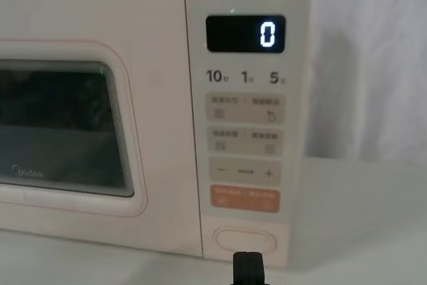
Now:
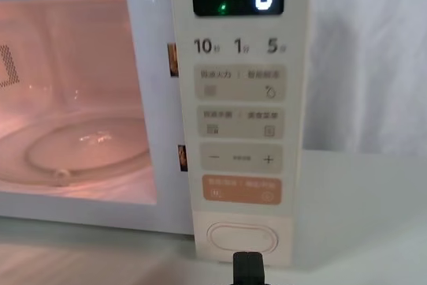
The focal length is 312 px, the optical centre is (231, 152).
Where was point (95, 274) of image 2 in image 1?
[113, 269]
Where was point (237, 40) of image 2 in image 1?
[243, 72]
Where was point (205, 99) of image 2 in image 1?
[214, 121]
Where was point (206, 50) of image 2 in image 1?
[217, 80]
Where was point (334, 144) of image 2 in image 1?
[335, 150]
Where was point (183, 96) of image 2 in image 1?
[195, 117]
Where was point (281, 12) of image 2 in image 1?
[282, 50]
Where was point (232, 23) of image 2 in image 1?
[239, 58]
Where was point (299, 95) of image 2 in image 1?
[297, 120]
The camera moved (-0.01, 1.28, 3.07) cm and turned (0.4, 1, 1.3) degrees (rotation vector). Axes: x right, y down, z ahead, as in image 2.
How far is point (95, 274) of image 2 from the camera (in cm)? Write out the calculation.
Same point in image 1: (113, 269)
Lens distortion: small
With the camera's turn undone = (113, 269) rotated by (-0.4, -1, -1.3) degrees = (109, 275)
Shift in x = 109 - 95 = 14 px
Pixels from centre = 109 - 231 = -122 px
Depth = (focal length * move right - pixels from centre * move ahead) / shift = (312 * (-0.01) - (-122) * 3.07) / 14 = (-3.12 - (-374.54)) / 14 = 371.42 / 14 = 26.5 cm
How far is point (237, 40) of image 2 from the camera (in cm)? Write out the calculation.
Same point in image 1: (243, 72)
Lens distortion: small
With the camera's turn undone = (243, 72) rotated by (-0.4, -1, -1.3) degrees = (236, 74)
Shift in y = 74 - 40 = 34 px
Pixels from centre = 74 - 152 = -78 px
Depth = (focal length * move down - pixels from centre * move ahead) / shift = (312 * 1.28 - (-78) * 3.07) / 34 = (399.36 - (-239.46)) / 34 = 638.82 / 34 = 18.8 cm
